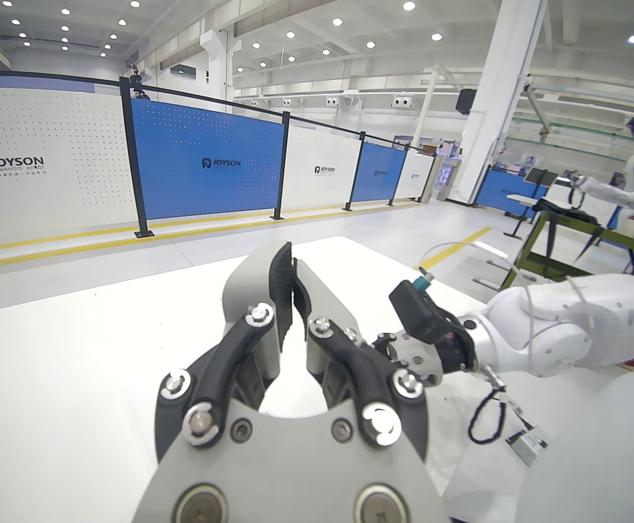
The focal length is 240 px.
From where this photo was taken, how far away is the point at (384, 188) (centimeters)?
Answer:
about 425.9 cm
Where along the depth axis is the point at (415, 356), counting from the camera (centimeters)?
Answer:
about 29.5 cm
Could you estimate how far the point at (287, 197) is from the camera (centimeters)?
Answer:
about 291.4 cm
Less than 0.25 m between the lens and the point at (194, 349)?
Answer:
no
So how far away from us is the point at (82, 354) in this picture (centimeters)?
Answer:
about 32.8 cm
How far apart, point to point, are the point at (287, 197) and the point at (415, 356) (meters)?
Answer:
about 2.799 m
